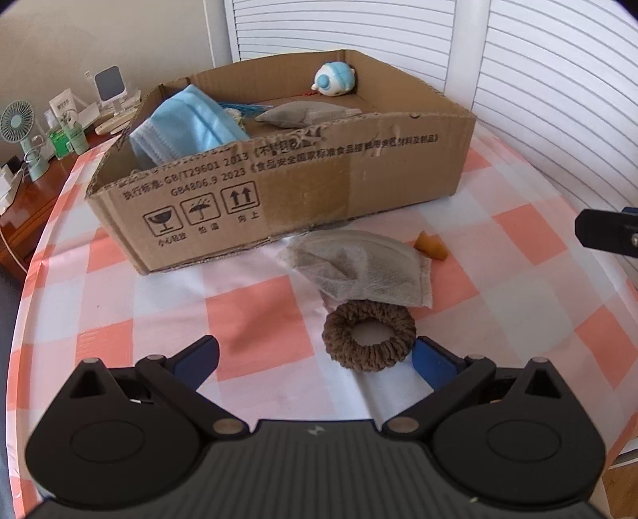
Input: Depth order question: does the spot at pixel (116, 106) come after the spot at pixel (436, 75) going away from the camera?
Output: Yes.
Input: Estimate the distance that separates the spot at pixel (83, 210) and the spot at pixel (394, 479).
Output: Roughly 351mm in a straight line.
Input: What depth would a depth sensor at the camera report for the spot at pixel (394, 479)?
Output: Roughly 43mm.
